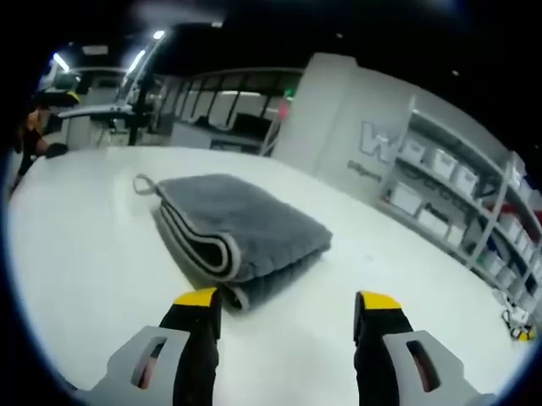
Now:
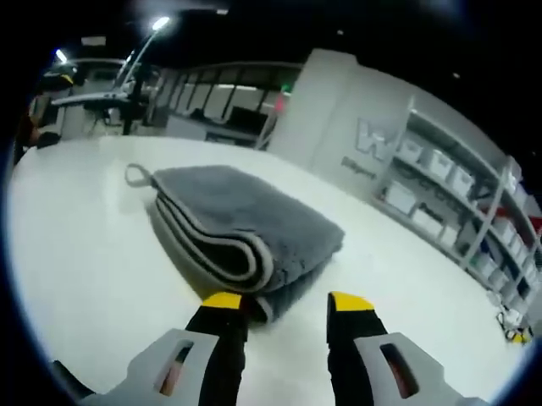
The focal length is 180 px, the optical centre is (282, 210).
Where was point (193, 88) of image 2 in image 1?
[197, 95]
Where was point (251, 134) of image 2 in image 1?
[256, 140]
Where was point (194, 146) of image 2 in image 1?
[198, 155]
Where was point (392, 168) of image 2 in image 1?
[397, 169]
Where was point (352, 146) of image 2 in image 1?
[357, 149]
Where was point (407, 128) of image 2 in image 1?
[409, 128]
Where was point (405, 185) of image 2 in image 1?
[410, 186]
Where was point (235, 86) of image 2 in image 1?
[238, 92]
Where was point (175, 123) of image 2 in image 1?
[180, 130]
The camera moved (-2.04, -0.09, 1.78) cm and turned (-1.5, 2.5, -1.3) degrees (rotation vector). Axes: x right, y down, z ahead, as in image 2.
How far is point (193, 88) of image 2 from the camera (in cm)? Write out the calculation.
Same point in image 1: (197, 95)
Lens distortion: too large to triangulate
Estimated depth ≈ 379.2 cm
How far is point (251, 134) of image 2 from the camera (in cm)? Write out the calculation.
Same point in image 1: (256, 140)
Lens distortion: too large to triangulate
Estimated depth ≈ 242.0 cm
